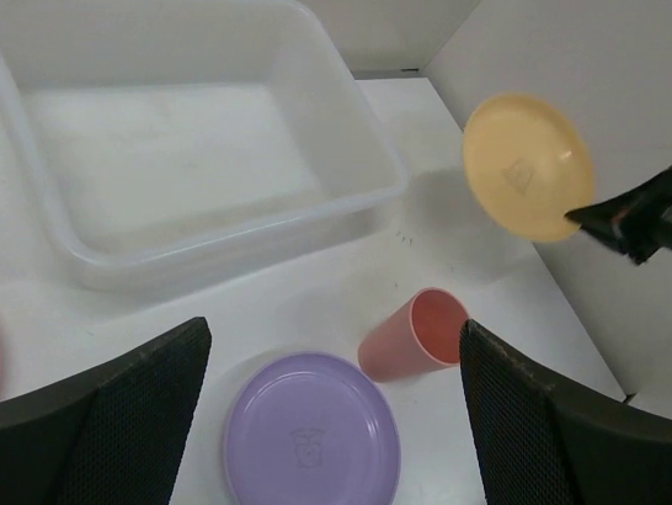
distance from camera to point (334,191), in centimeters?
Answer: 66.9 centimeters
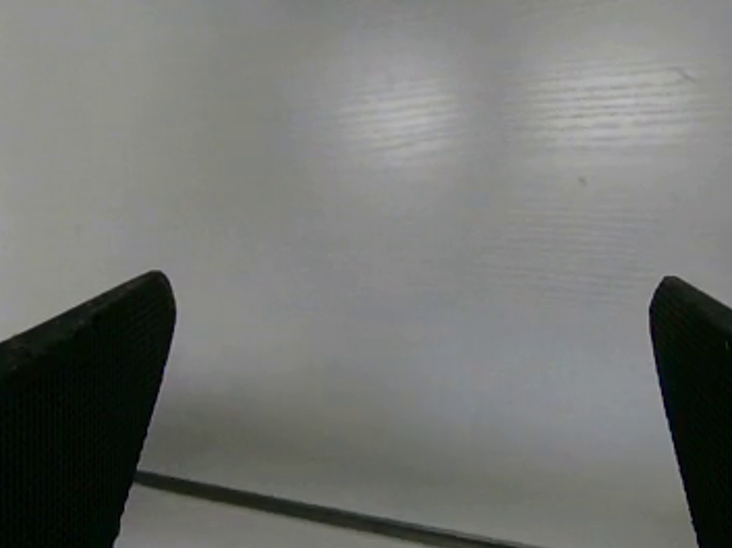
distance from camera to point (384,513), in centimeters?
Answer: 49.8 centimeters
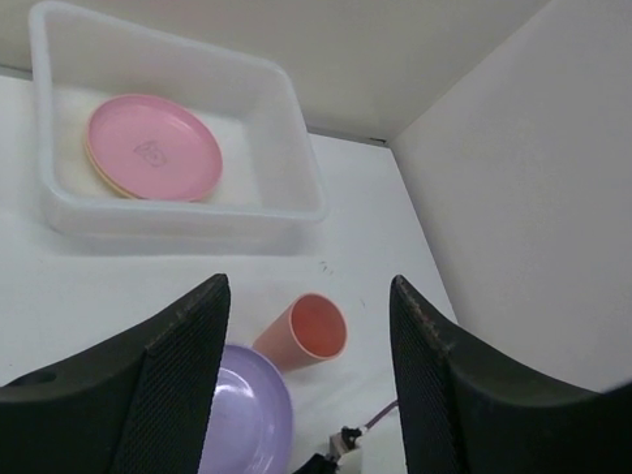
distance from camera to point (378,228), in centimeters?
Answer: 100.9 centimeters
